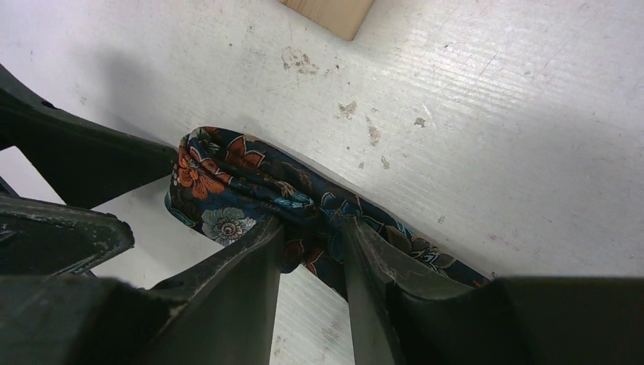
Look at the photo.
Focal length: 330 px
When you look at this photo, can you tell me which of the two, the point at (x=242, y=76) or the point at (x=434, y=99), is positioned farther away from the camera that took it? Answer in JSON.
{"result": "point at (x=242, y=76)"}
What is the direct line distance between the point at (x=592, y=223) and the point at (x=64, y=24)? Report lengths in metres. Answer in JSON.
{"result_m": 0.353}
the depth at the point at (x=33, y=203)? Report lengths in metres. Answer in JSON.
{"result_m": 0.115}
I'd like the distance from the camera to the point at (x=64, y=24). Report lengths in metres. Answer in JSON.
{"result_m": 0.254}
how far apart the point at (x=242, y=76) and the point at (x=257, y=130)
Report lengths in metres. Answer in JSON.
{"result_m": 0.030}
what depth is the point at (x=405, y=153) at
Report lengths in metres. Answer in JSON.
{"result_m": 0.140}
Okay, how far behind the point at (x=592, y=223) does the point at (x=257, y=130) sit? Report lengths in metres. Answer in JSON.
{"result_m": 0.065}
